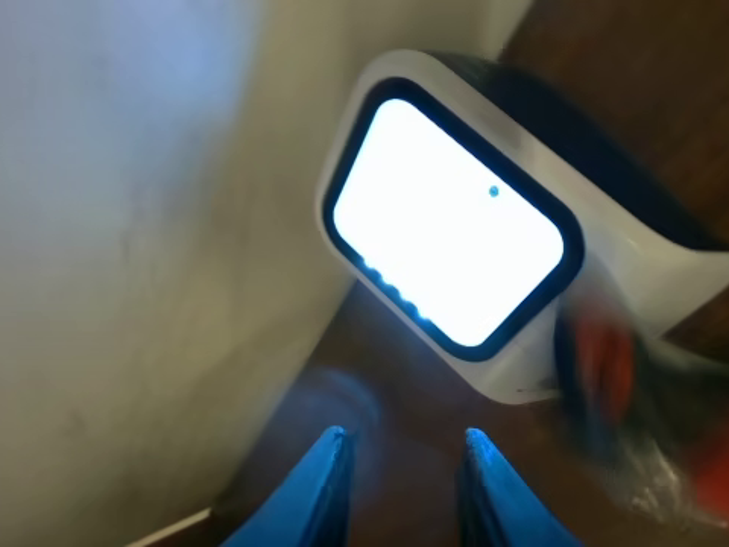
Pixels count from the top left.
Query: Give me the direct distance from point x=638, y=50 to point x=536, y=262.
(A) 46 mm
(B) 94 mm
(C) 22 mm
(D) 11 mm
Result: (B) 94 mm
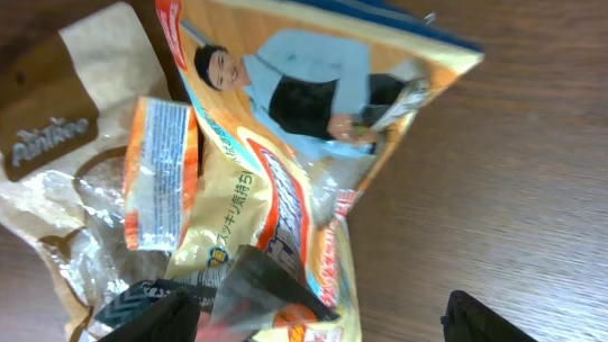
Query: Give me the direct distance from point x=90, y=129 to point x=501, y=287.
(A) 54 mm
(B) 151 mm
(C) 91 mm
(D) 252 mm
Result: (D) 252 mm
